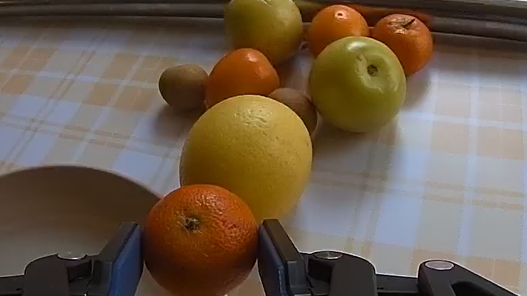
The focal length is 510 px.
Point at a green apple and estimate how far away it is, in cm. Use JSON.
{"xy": [357, 84], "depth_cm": 22.6}
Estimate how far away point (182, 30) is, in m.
0.35
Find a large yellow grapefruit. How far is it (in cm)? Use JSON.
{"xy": [248, 159], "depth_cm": 20.0}
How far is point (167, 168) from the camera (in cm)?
27.0
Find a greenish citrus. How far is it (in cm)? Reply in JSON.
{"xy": [263, 24], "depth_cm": 28.0}
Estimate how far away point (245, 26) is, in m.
0.28
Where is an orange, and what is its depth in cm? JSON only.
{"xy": [201, 241], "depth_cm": 12.7}
